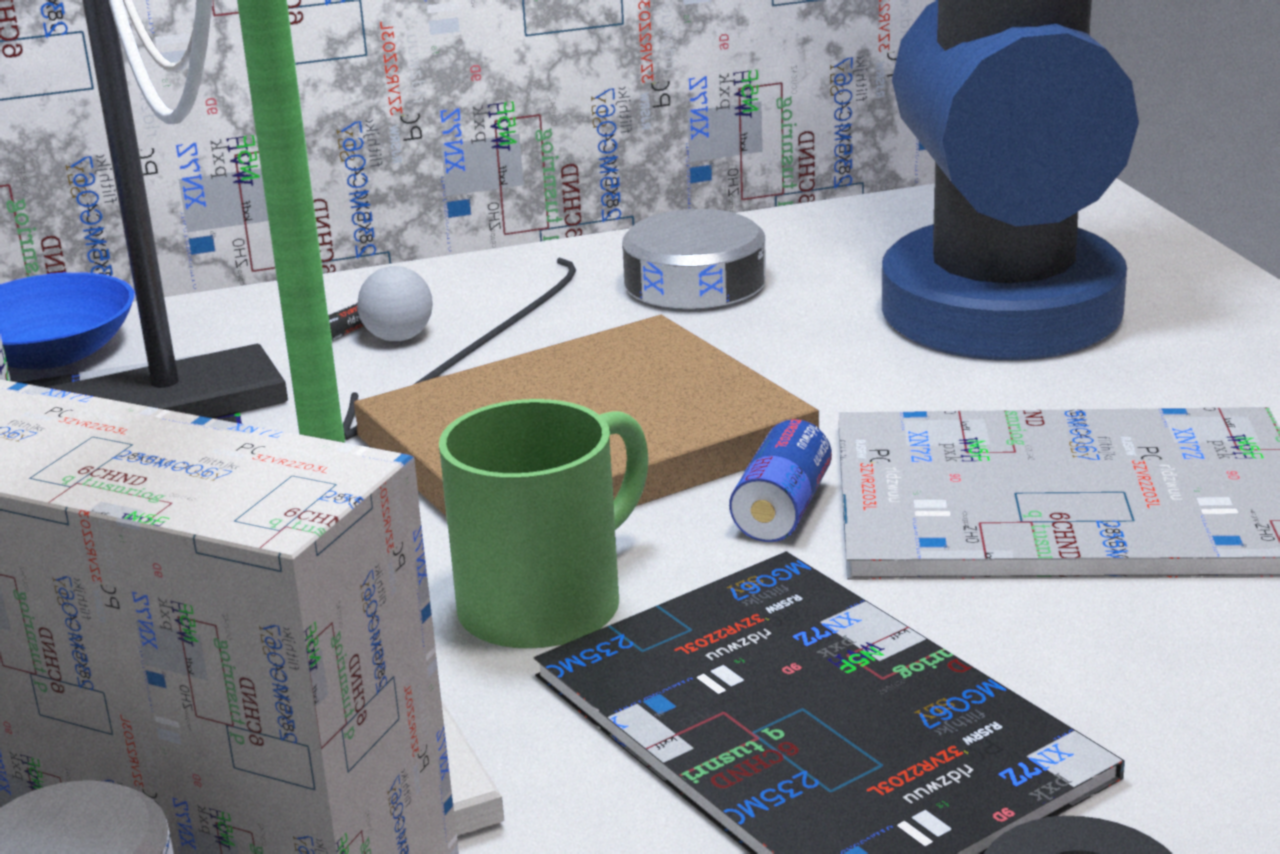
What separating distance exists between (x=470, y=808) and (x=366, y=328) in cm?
47.7

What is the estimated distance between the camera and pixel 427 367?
105.5 cm

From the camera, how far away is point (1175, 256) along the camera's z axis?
3.766 feet

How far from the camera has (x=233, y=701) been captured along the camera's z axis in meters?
0.51

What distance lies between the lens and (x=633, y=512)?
898 millimetres

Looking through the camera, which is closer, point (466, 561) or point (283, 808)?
point (283, 808)

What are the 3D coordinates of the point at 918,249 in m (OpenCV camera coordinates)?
(0.159, -0.101, 1.084)

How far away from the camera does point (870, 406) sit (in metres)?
0.99

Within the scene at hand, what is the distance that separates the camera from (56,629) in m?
0.53

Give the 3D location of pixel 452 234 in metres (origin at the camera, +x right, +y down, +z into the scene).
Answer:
(-0.132, -0.136, 1.341)

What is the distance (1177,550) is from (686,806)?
0.864ft

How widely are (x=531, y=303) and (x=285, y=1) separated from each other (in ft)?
1.78

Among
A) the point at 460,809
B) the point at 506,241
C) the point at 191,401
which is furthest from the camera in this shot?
the point at 506,241

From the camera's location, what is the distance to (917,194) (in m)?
1.26

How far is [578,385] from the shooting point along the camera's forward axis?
0.98 meters

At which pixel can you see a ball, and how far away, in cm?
(395,303), 106.3 cm

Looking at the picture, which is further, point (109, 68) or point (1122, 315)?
point (1122, 315)

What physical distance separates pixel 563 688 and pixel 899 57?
46.6 centimetres

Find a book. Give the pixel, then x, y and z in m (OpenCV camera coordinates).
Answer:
(822, 720), at (0.070, 0.112, 0.727)
